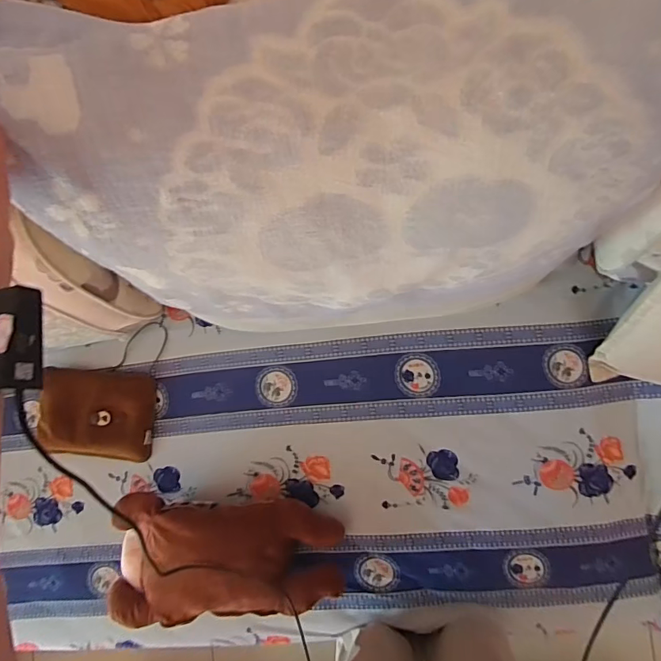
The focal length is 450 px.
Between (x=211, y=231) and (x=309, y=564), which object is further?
(x=309, y=564)

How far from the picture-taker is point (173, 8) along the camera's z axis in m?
0.515

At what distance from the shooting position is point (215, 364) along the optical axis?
94.0cm

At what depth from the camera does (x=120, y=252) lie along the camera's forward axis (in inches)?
19.58

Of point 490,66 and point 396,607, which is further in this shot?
point 396,607

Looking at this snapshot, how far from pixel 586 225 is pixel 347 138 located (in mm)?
333

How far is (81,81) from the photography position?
0.394 meters

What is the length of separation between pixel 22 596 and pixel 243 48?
1.124 metres

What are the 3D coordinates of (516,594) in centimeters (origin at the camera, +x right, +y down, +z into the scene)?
(35.2, 49.8, 85.4)

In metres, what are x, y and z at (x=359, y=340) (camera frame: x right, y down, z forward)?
(0.056, 0.020, 0.893)

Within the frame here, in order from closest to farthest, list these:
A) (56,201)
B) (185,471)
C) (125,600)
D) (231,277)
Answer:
(56,201), (231,277), (125,600), (185,471)

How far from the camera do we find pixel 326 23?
37.9 cm

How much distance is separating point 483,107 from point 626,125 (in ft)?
0.428

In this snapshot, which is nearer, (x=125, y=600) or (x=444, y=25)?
(x=444, y=25)

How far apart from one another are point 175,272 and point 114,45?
0.734 feet

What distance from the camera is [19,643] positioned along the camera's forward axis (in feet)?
3.246

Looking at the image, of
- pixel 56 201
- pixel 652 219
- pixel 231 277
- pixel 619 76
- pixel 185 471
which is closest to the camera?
pixel 619 76

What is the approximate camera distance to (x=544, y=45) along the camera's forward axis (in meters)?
0.366

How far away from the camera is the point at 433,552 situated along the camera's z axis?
86.6 centimetres

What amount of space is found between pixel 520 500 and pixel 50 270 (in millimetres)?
891

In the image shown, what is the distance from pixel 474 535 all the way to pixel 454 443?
178 millimetres

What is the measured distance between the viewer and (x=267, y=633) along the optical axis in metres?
0.923

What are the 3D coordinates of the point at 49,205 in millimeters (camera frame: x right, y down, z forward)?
(-273, -121, 440)
